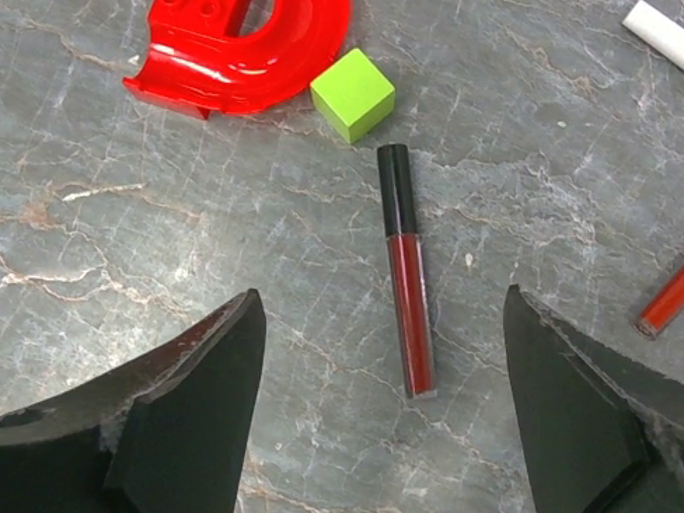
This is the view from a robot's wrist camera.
(1) Along the viewing direction, how far away is the dark-red tube at [405, 269] (centimetres)?
Solution: Around 24 centimetres.
(2) How much is the distance from the spot at pixel [267, 74] to the dark-red tube at [405, 269] (centimetres)?
Solution: Around 10 centimetres.
(3) So is the green cube at [352, 94] further from the camera than 9.6 centimetres, would you say? Answer yes or no.
Solution: Yes.
(4) Report the depth value at the spot at pixel [267, 74]. Use centimetres.
Solution: Around 25 centimetres.
(5) In this picture, how far from the camera is the spot at pixel [295, 370] (centimetres)?
Solution: Around 25 centimetres.
(6) How far from the spot at pixel [31, 289] is the green cube at [352, 94] (centimetres)?
Solution: Around 15 centimetres.
(7) The spot at pixel [31, 289] is how far from the camera (centimetres)?
Solution: Around 26 centimetres.
